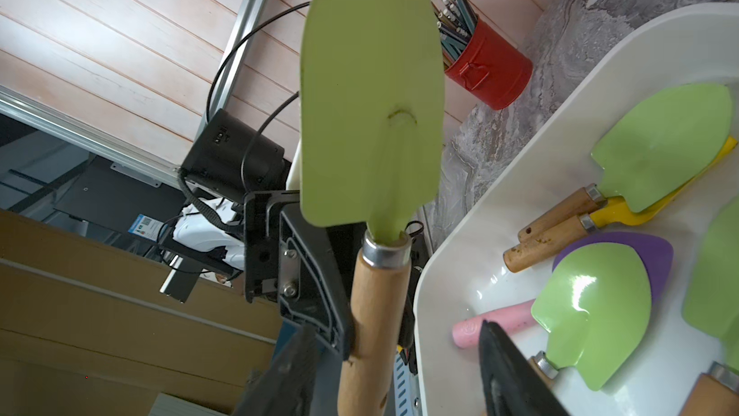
**Placing cropped thumbnails of the shovel at x=371, y=66 and the pink handle at x=513, y=316 side by side in their original left-to-right order, which would be at the right end, the pink handle at x=513, y=316 or the shovel at x=371, y=66?**
the pink handle

**If I tell the robot to shift its gripper rightward in the camera frame, will that help it reach the pink handle at x=513, y=316?**
yes

**Turn the image upside down: which of the pink handle at x=513, y=316 or the shovel at x=371, y=66 would now appear lower?**
the shovel

**With equal real widths, which would appear narrower in the image: the pink handle at x=513, y=316 or the shovel at x=371, y=66?**
the pink handle

**Calling sorted(objects, key=lambda o: o.y) on pixel coordinates with y pointing down, which is last, the pink handle at x=513, y=316 or the shovel at x=371, y=66?**
the pink handle

